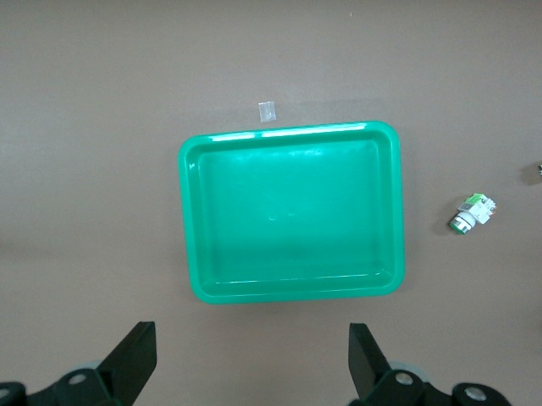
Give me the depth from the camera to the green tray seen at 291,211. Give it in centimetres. 52.3 centimetres
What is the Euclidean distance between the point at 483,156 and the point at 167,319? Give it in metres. 0.573 metres
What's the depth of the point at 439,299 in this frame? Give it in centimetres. 52.7 centimetres
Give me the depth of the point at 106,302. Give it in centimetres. 55.7 centimetres
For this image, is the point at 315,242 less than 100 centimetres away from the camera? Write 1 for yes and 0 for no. 1
